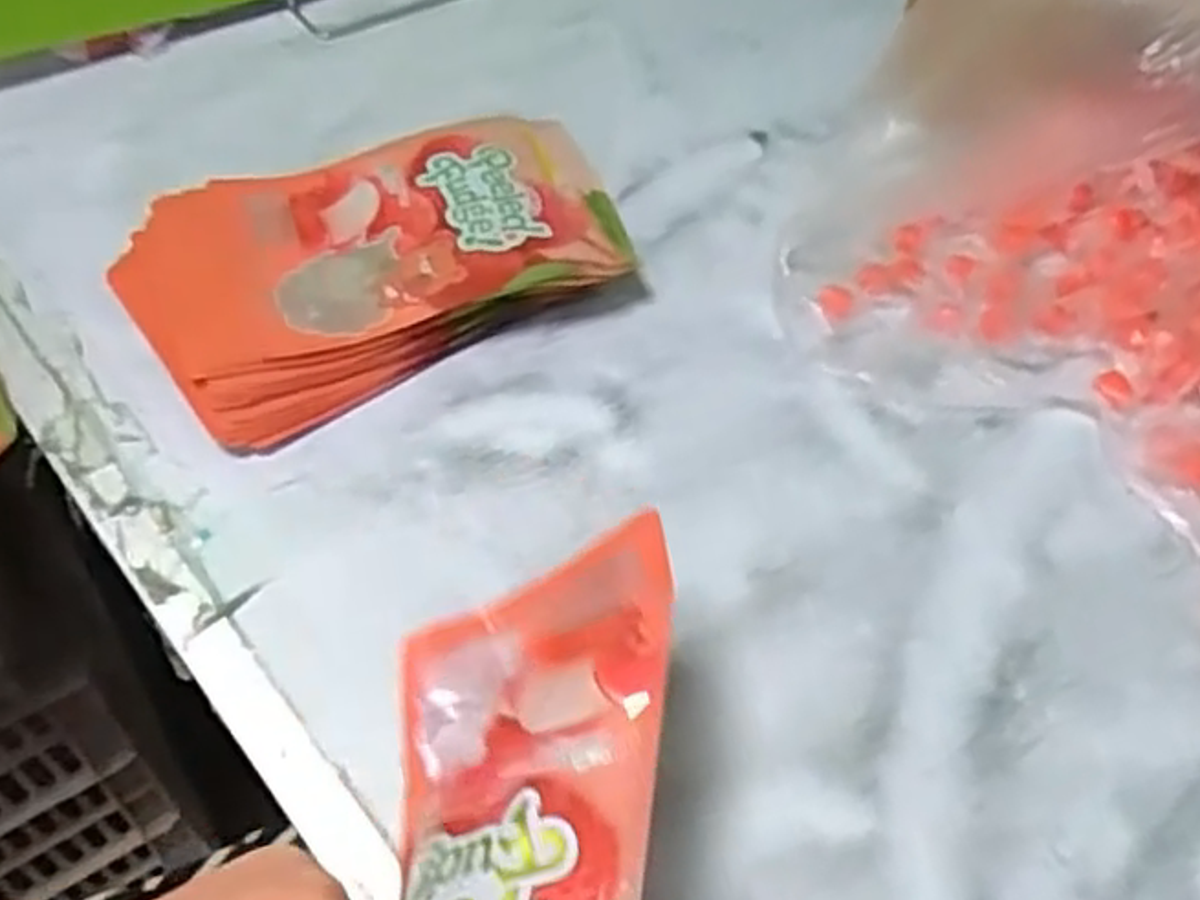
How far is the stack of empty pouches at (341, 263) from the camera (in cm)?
65.7
